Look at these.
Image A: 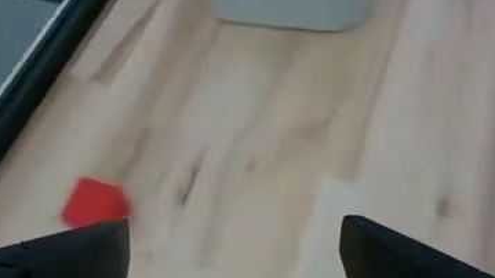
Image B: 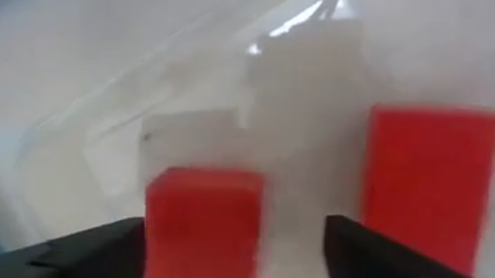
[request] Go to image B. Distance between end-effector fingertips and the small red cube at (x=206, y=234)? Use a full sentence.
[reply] Distance from the claw tips to the small red cube at (x=206, y=234) is estimated at 0.8 in.
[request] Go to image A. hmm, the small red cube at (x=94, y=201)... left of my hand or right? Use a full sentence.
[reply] Measured against the claw, the small red cube at (x=94, y=201) lies left.
